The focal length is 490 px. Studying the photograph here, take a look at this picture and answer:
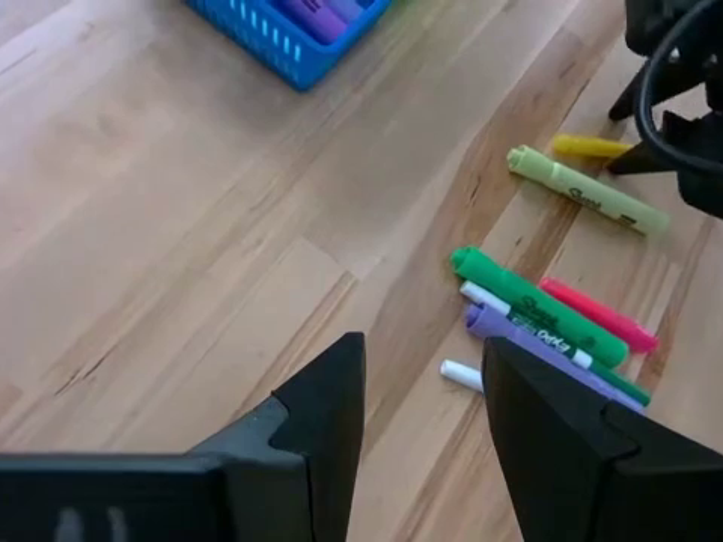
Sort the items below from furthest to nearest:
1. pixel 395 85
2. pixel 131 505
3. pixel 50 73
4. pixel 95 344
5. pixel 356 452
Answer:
1. pixel 395 85
2. pixel 50 73
3. pixel 95 344
4. pixel 356 452
5. pixel 131 505

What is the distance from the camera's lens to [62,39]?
271 millimetres

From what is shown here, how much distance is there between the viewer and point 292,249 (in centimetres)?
27.0

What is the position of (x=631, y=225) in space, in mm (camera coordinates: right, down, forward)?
(188, -32, 327)

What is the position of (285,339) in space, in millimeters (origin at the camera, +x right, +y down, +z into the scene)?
(-39, 35, 255)

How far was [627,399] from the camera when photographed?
0.914 feet

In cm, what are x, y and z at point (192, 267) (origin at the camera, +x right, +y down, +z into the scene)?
(-8.6, -0.2, 25.4)

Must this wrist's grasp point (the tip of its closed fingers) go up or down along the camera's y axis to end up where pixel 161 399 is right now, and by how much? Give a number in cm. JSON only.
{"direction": "down", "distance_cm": 4.0}

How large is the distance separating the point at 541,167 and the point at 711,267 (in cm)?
16.0

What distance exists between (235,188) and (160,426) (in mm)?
127

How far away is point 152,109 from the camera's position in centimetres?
27.3

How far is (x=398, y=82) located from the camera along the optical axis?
0.320 meters

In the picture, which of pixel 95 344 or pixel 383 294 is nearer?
pixel 95 344

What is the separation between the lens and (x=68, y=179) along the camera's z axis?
0.251m

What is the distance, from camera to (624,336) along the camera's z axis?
0.984ft

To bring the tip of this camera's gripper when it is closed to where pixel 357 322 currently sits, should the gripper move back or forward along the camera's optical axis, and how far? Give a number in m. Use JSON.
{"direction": "forward", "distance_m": 0.158}

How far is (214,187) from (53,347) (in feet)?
0.356

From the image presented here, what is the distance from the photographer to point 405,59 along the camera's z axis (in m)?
0.327

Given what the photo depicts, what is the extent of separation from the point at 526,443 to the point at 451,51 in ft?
1.045

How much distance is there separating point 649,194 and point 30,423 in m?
0.401

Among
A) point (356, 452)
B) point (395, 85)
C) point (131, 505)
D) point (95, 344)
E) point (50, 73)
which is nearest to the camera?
point (131, 505)

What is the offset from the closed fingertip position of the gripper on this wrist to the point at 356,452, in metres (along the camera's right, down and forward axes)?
(-0.017, 0.015, -0.015)

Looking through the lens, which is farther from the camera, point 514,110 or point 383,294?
point 514,110

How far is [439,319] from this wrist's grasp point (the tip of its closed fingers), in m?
0.173

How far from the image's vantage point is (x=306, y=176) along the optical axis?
284 millimetres

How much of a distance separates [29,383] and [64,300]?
39 millimetres

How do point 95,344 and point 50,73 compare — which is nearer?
point 95,344
